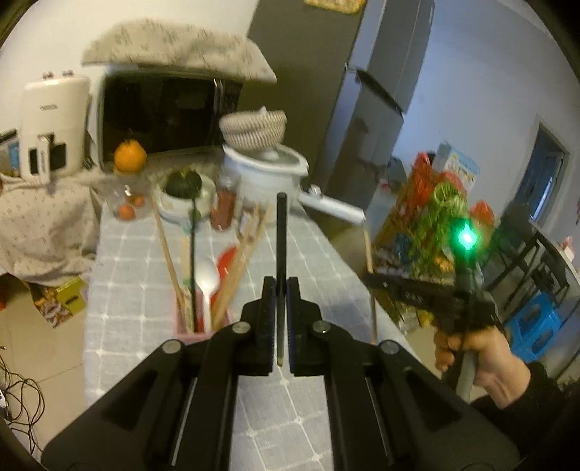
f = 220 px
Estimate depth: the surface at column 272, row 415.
Somewhere near 23.4 centimetres.

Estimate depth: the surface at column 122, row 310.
Somewhere near 29.5 centimetres.

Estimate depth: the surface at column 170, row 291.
Somewhere near 36.6 centimetres.

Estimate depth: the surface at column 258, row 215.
Somewhere near 50.0 centimetres.

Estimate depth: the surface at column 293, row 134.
Somewhere near 76.9 centimetres.

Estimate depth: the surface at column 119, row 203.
Somewhere near 45.3 centimetres.

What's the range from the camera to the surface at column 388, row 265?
It's about 70.0 centimetres away.

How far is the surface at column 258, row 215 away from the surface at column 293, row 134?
Roughly 42.5 centimetres.

